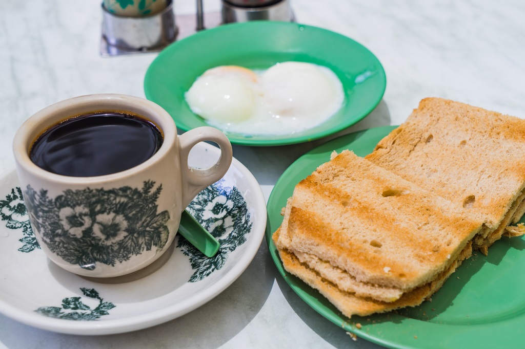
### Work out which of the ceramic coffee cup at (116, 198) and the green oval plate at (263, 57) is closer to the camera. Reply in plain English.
The ceramic coffee cup.

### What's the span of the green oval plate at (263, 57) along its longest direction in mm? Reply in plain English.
Roughly 179 mm.

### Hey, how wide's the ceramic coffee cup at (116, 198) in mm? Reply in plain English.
The ceramic coffee cup at (116, 198): about 87 mm.

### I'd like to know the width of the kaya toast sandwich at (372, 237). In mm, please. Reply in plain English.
76 mm wide.

